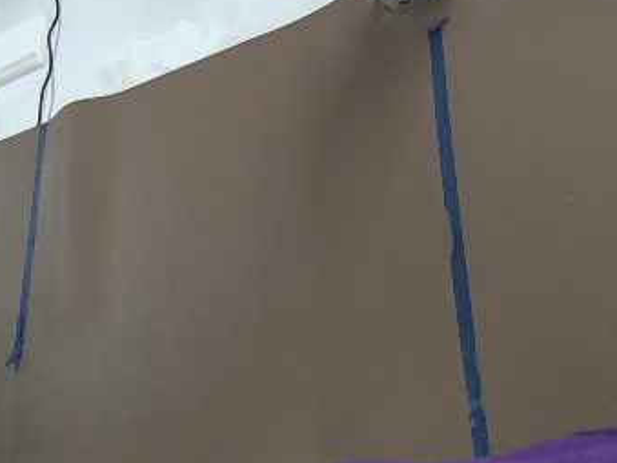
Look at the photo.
From the viewpoint of this photo, the surface at (259, 261) is 63.5 centimeters away.
Measured from the camera, the surface at (124, 6) is 101.2 centimeters away.
From where the picture was taken, the surface at (93, 92) is about 97.5 centimeters away.
Straight-line distance, the surface at (124, 6) to the surface at (93, 92): 11.6 centimeters.
Out of the surface at (253, 327) and the surface at (57, 90), the one further from the camera is the surface at (57, 90).
